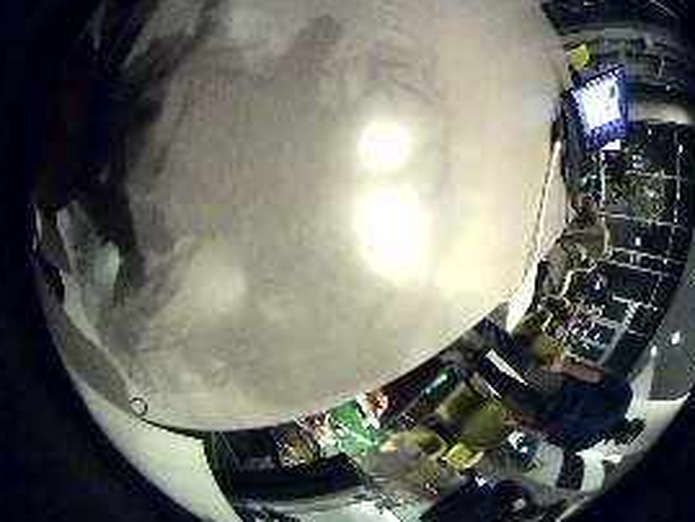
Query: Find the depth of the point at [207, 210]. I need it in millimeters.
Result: 78
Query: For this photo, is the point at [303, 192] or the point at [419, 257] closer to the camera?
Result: point at [303, 192]
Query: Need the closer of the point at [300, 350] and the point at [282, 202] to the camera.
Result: point at [282, 202]
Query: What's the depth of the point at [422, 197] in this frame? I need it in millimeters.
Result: 115
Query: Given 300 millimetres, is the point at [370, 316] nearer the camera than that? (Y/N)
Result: Y
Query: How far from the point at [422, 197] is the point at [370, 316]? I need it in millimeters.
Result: 87
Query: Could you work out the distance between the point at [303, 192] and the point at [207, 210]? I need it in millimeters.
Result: 47
